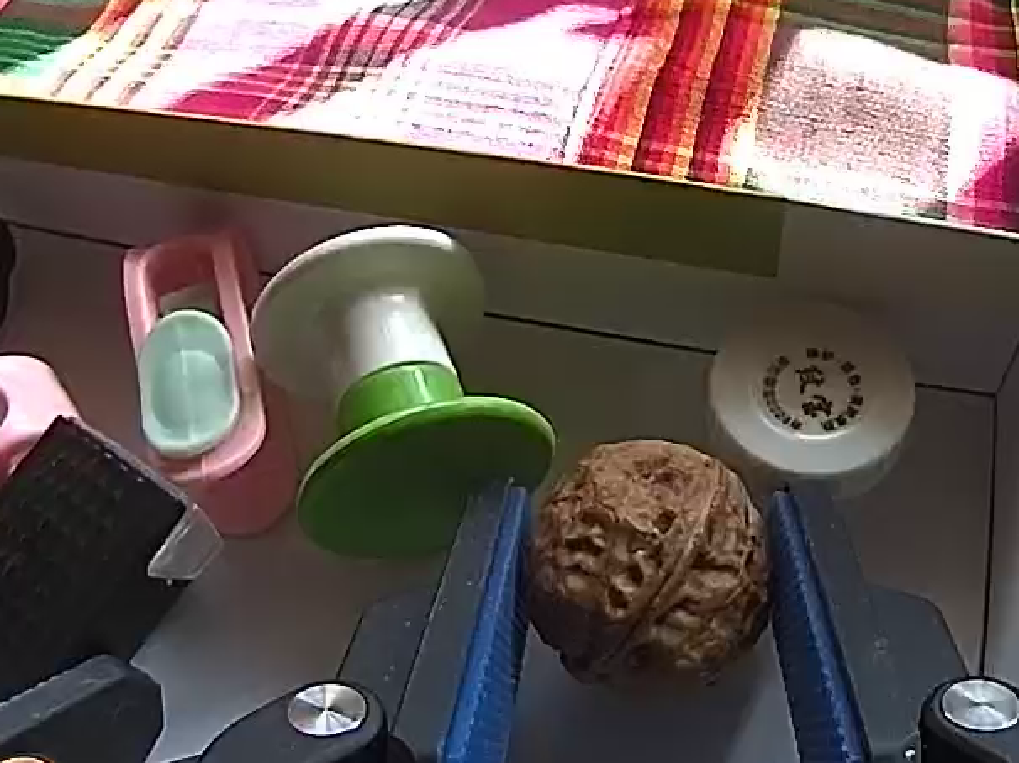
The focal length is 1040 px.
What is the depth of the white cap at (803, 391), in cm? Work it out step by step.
Real size ≈ 2.6 cm
Endpoints: (709, 373), (912, 414)
Apparent size = √((912 − 709)² + (414 − 373)²) = 207 px
Depth = focal length × real size / apparent size = 1040 × 2.6 / 207 = 13.1 cm
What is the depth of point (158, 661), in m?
0.124
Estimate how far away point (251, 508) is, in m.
0.131
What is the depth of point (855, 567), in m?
0.100
